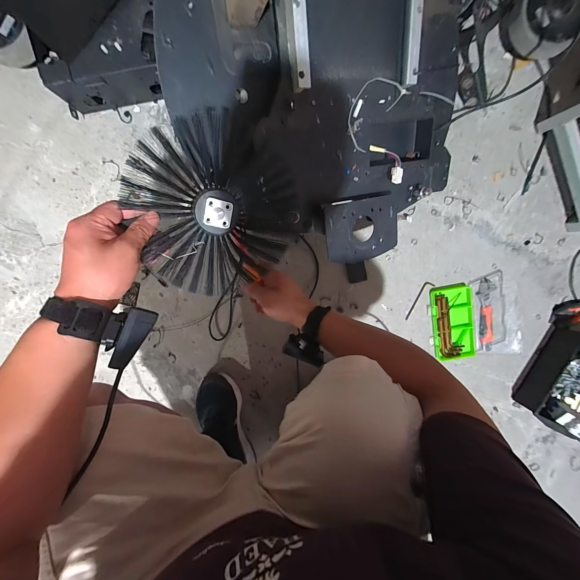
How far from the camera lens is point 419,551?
241 mm

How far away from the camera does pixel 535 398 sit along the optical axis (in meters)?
0.662

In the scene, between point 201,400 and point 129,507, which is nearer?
point 129,507

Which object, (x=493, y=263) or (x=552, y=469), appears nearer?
(x=493, y=263)

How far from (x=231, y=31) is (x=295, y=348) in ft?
1.593

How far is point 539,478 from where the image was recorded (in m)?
0.792

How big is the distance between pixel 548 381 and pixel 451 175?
1.897 ft

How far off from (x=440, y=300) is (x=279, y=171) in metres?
0.515

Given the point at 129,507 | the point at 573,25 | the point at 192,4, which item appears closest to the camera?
the point at 129,507

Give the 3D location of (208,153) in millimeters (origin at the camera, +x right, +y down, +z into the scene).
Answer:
(-133, -225, 420)

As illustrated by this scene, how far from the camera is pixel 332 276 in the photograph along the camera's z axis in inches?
25.31

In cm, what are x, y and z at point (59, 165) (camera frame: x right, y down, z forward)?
(-52.5, -28.3, 58.3)

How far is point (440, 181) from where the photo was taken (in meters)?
0.544

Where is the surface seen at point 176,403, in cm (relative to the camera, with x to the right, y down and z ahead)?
(-29.5, 29.3, 66.2)

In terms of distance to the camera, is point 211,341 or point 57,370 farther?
point 211,341

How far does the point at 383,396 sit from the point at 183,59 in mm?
528

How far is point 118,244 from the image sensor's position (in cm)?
27.5

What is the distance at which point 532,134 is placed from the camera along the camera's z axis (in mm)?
607

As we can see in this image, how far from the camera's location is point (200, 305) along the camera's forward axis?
63.4 cm

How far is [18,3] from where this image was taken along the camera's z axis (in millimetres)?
467

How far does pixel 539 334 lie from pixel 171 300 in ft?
3.199

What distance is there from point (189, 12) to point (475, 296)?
80.1 cm

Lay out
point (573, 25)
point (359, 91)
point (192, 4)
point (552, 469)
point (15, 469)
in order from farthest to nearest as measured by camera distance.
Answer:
point (552, 469)
point (573, 25)
point (359, 91)
point (192, 4)
point (15, 469)
